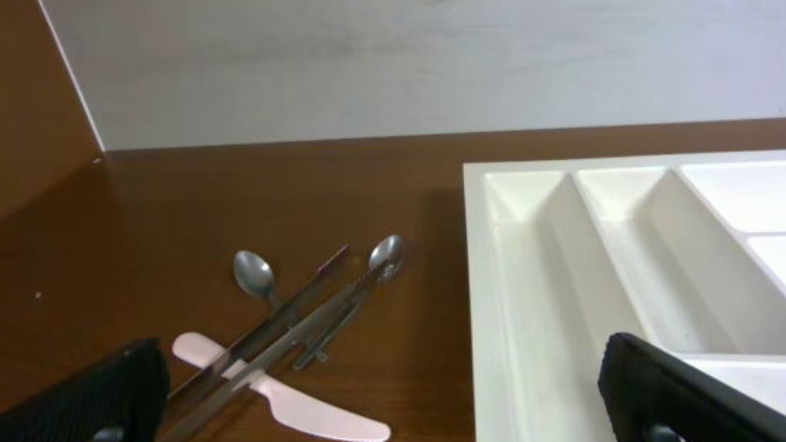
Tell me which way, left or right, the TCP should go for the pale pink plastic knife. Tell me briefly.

My answer: left.

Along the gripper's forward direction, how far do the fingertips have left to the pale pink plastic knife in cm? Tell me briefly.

Approximately 11.6 centimetres.

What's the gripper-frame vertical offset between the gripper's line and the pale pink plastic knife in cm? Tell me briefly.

Roughly 16.2 centimetres down.

